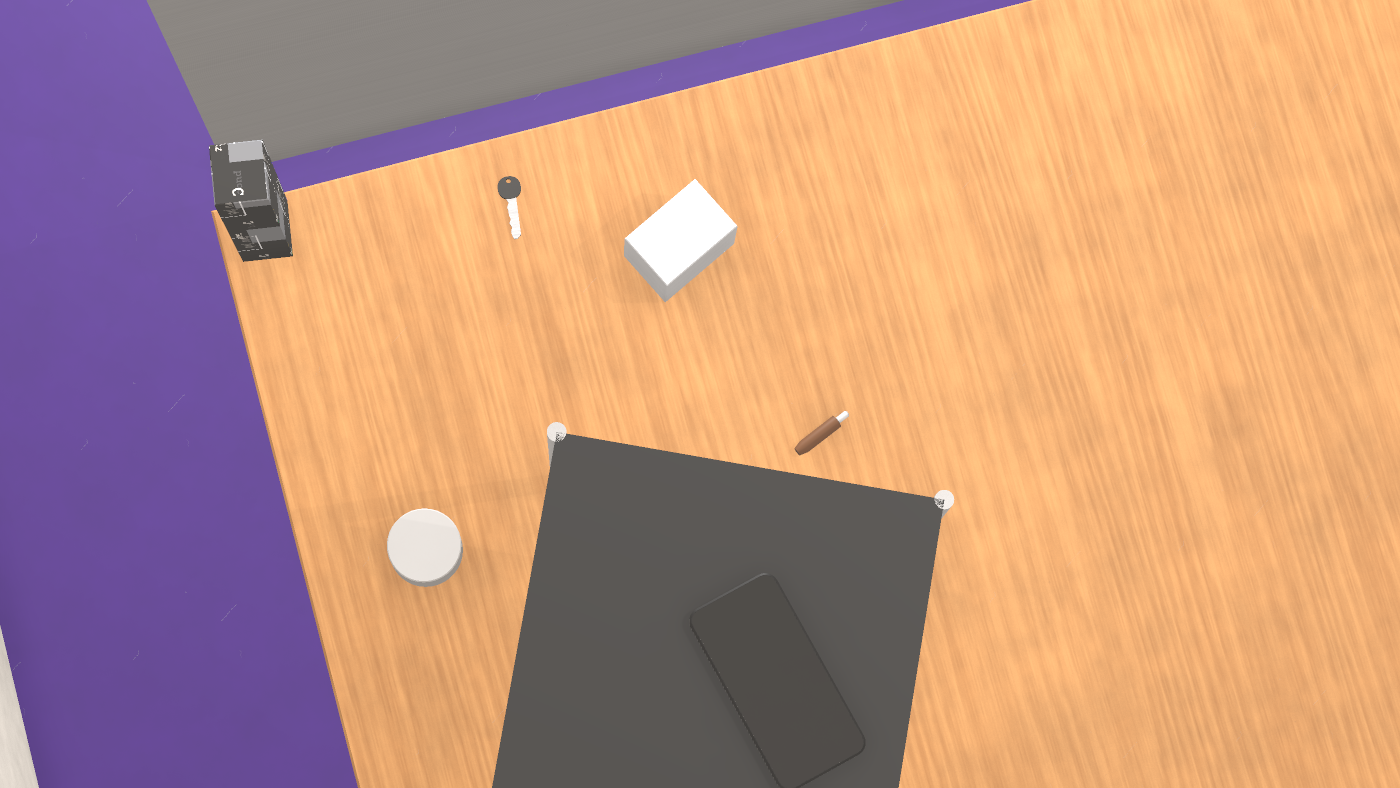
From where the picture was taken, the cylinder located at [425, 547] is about 2.46 m away.
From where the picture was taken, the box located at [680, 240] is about 2.47 m away.
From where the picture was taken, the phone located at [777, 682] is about 2.23 m away.
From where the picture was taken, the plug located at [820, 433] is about 2.50 m away.
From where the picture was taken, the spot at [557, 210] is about 2.54 m away.
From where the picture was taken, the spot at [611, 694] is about 2.23 m away.
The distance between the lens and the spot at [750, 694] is 2.22 m.
